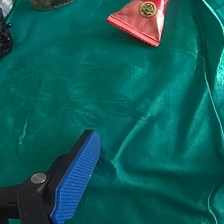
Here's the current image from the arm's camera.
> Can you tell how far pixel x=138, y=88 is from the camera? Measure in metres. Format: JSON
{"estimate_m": 0.14}
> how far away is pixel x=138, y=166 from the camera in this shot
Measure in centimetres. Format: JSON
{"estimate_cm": 12}
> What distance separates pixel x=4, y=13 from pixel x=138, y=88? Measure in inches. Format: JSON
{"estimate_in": 7}
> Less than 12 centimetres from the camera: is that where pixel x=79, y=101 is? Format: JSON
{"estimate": false}
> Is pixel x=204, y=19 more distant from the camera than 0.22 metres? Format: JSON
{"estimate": false}
